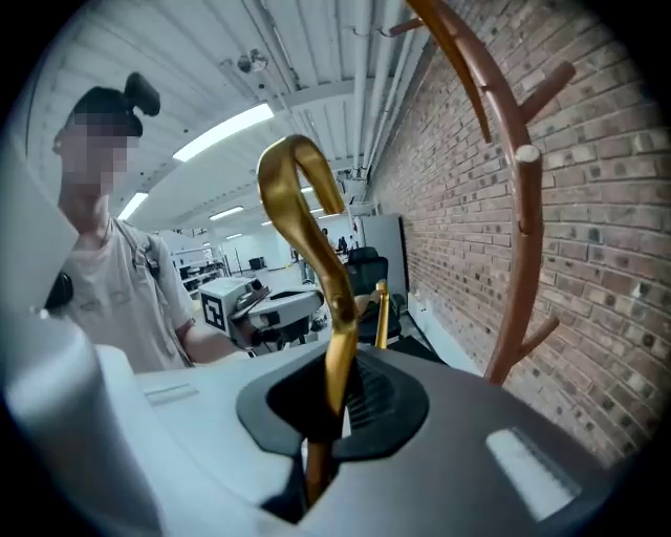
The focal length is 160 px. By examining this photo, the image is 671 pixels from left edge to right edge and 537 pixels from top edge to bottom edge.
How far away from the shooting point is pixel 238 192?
323.8cm

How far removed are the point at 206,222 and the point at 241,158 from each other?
10.339 feet

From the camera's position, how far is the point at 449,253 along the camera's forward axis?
3.343 feet

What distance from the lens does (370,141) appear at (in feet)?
5.505

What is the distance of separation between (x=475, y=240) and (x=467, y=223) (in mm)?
116

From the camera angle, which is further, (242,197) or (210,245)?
(210,245)

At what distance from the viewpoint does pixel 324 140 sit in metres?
2.118

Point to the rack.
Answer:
[522,220]

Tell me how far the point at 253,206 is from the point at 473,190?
15.617 ft

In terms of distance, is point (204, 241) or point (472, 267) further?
point (204, 241)

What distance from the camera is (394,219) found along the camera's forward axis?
1922 millimetres

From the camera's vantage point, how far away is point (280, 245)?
4177mm

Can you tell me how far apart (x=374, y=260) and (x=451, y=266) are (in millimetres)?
777

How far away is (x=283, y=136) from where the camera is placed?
1.824m

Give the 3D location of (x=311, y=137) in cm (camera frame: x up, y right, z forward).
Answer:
(192.1, -38.3, 200.0)

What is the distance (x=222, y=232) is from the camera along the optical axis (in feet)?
13.541

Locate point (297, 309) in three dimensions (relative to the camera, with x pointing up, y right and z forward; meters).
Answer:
(-0.058, -0.053, 0.201)

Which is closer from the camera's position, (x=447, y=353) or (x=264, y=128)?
(x=447, y=353)
